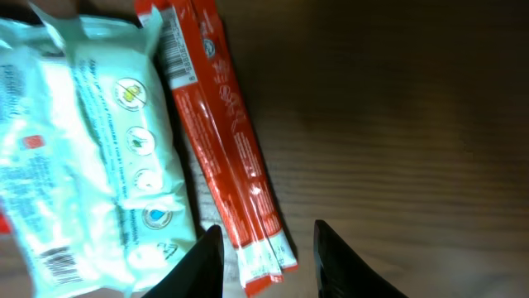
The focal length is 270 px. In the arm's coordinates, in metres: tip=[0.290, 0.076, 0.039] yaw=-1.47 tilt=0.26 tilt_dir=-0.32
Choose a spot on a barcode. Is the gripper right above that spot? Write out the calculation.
Barcode: pixel (58, 259)
Where the gripper would land: (253, 203)
Error right in the picture ~ -0.086 m
Error up in the picture ~ -0.017 m
Picture right, in the arm's axes = (cos(yaw), sin(yaw)) = (cos(-1.47), sin(-1.47)) = (0.101, -0.995)
Picture up, in the arm's axes = (-sin(yaw), cos(yaw)) = (0.995, 0.101)
Move = error right * picture right + error up * picture up = -0.086 * (0.101, -0.995) + (-0.017) * (0.995, 0.101) = (-0.026, 0.084) m
Goal = tip + move = (0.290, 0.076) + (-0.026, 0.084) = (0.264, 0.160) m
Length of the move = sqrt((-0.026)**2 + 0.084**2) = 0.088 m
Lined up (within 0.02 m)? 0.088 >= 0.02, so no
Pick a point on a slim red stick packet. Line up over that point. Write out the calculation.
Slim red stick packet: pixel (195, 60)
Where the gripper would land: (253, 203)
Error right in the picture ~ -0.025 m
Error up in the picture ~ 0.067 m
Picture right, in the arm's axes = (cos(yaw), sin(yaw)) = (cos(-1.47), sin(-1.47)) = (0.101, -0.995)
Picture up, in the arm's axes = (-sin(yaw), cos(yaw)) = (0.995, 0.101)
Move = error right * picture right + error up * picture up = -0.025 * (0.101, -0.995) + 0.067 * (0.995, 0.101) = (0.064, 0.032) m
Goal = tip + move = (0.290, 0.076) + (0.064, 0.032) = (0.354, 0.108) m
Length of the move = sqrt(0.064**2 + 0.032**2) = 0.072 m
Lined up already (within 0.02 m)? 0.072 >= 0.02, so no
